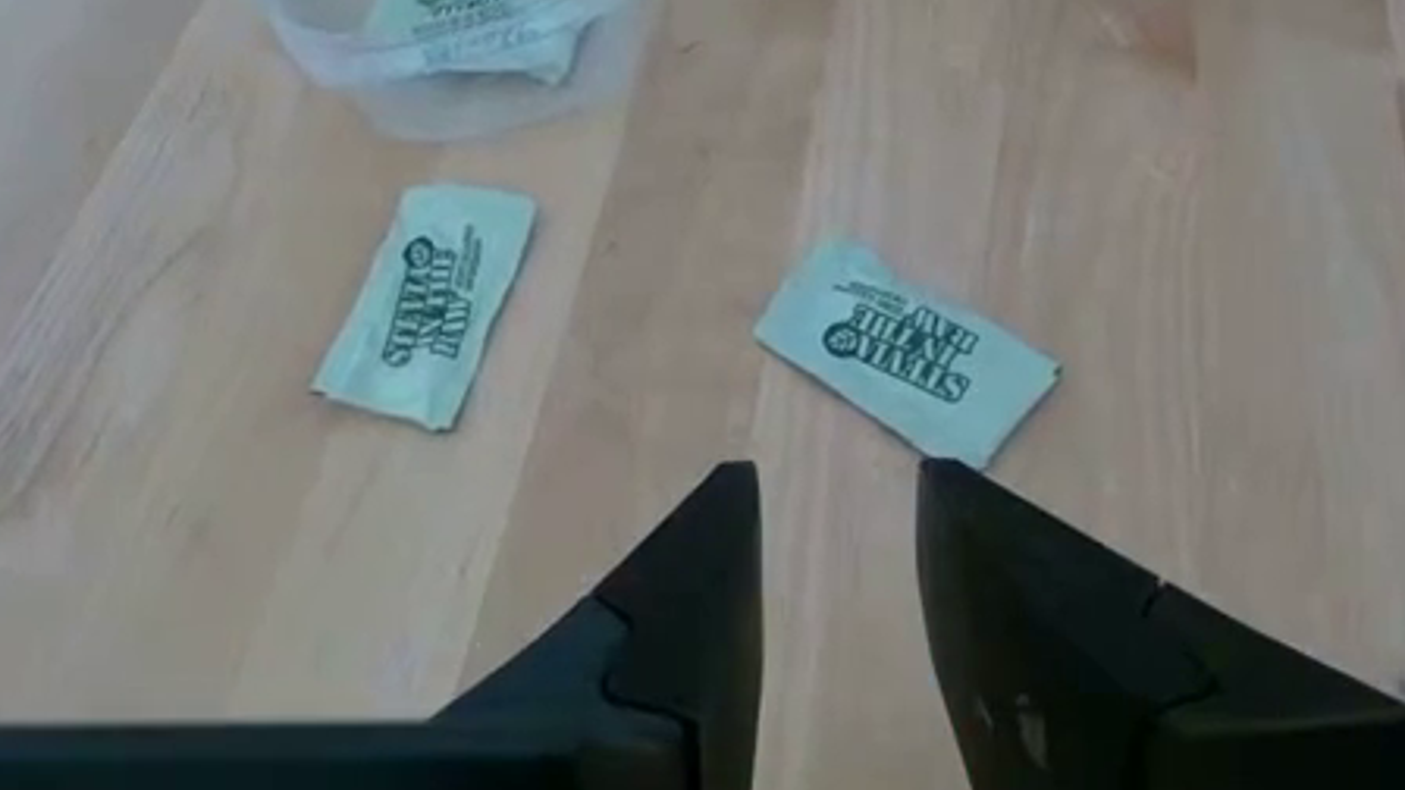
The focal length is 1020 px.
To shove the green sachet seen at (396, 371) toward the middle of the image, which side of it do you press on, right or left? left
If you faced the camera, which of your ears, left or right, would be nearer to the green-white paper Truvia sachet seen at (920, 362)? left
An arm moving in from the image's right side grabs the first object it reaches horizontally. Which is it, the green sachet seen at (396, 371) or the green-white paper Truvia sachet seen at (920, 362)? the green-white paper Truvia sachet
